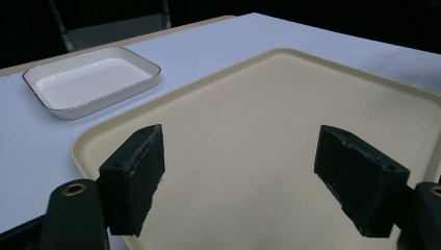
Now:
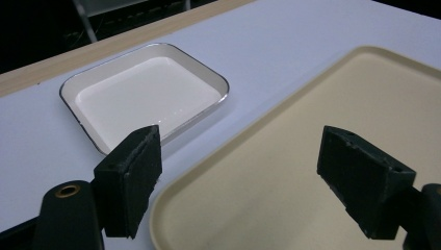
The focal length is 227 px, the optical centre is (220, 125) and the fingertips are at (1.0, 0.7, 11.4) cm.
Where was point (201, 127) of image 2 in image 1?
[134, 98]
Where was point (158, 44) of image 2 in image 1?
[113, 48]
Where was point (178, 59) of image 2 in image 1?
[128, 59]
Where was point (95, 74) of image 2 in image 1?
[56, 67]
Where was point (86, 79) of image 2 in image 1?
[48, 70]
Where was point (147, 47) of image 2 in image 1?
[103, 50]
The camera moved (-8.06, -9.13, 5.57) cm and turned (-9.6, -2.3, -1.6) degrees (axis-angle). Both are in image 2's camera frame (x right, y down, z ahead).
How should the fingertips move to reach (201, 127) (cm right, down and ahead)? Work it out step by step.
In image 1: (134, 98)
Lens distortion: small
With the camera's turn undone = (134, 98) rotated by (9.6, 2.3, 1.6) degrees = (143, 57)
Parallax in y = 57 − 127 = -70 px
Pixels from centre = 57 − 125 = -68 px
Depth = (focal length × move down − pixels from centre × move ahead) / parallax = (227 × (-9.13) − (-68) × 5.57) / (-70) = (-2072.51 − (-378.76)) / (-70) = -1693.75 / (-70) = 24.2 cm
Right of the camera = (x − centre x) × depth / focal length = (201 − 220) × 24.2 / 227 = -2.0 cm
Down from the camera = (y − centre y) × depth / focal length = (127 − 125) × 24.2 / 227 = 0.2 cm
From the fingertips = (right, down, depth) − fingertips = (-2.0, 0.2, 24.2) − (1.0, 0.7, 11.4) = (-3.0, -0.5, 12.8) cm
Between the fingers? no
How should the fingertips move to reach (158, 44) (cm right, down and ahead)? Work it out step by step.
In image 1: (113, 48)
Lens distortion: small
With the camera's turn undone = (113, 48) rotated by (9.6, 2.3, 1.6) degrees = (119, 1)
Parallax in y = 1 − 44 = -43 px
Pixels from centre = 1 − 125 = -124 px
Depth = (focal length × move down − pixels from centre × move ahead) / parallax = (227 × (-9.13) − (-124) × 5.57) / (-43) = (-2072.51 − (-690.68)) / (-43) = -1381.83 / (-43) = 32.1 cm
Right of the camera = (x − centre x) × depth / focal length = (158 − 220) × 32.1 / 227 = -8.8 cm
Down from the camera = (y − centre y) × depth / focal length = (44 − 125) × 32.1 / 227 = -11.5 cm
From the fingertips = (right, down, depth) − fingertips = (-8.8, -11.5, 32.1) − (1.0, 0.7, 11.4) = (-9.8, -12.2, 20.7) cm
Between the fingers? no
